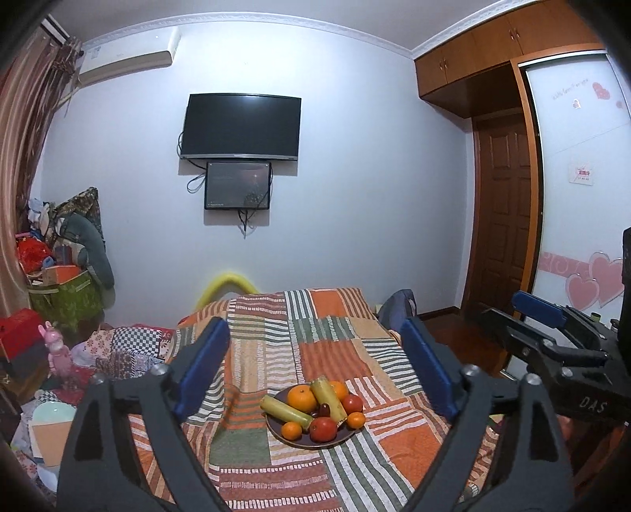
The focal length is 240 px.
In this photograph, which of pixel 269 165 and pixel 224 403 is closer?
pixel 224 403

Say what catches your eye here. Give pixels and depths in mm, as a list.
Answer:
- dark round plate [294,442]: 332 mm
- dark grape [323,409]: 381 mm
- wooden door [503,220]: 1628 mm
- TV [241,127]: 1269 mm

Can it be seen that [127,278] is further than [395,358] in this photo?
Yes

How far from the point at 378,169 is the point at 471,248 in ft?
4.05

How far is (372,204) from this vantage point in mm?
1705

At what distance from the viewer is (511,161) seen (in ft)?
4.79

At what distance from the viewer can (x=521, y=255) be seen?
1.46m

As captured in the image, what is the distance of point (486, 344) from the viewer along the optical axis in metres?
1.58

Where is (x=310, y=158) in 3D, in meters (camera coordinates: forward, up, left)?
(1.510, 0.626, 0.035)

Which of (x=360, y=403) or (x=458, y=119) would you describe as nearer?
(x=360, y=403)

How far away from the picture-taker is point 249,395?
47.6cm

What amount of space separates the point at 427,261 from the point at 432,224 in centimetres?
32.8

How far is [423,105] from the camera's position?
169.6cm

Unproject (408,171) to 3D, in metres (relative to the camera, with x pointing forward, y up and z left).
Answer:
(1.755, 0.659, -0.737)

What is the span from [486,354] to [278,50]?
109.50 inches

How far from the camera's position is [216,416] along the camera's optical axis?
0.37 metres

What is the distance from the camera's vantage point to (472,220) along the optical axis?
1989mm

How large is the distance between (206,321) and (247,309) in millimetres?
145
